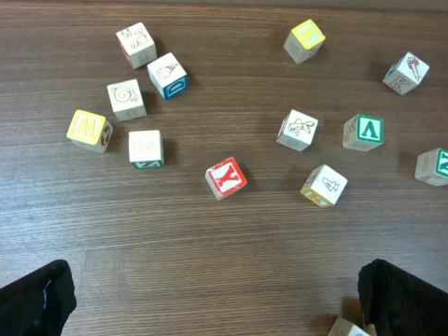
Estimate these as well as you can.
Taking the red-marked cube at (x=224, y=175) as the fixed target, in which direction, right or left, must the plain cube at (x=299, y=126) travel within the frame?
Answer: left
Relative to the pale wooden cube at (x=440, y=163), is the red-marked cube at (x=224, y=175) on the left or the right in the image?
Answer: left
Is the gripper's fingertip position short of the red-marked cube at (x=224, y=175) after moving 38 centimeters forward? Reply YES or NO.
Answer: NO
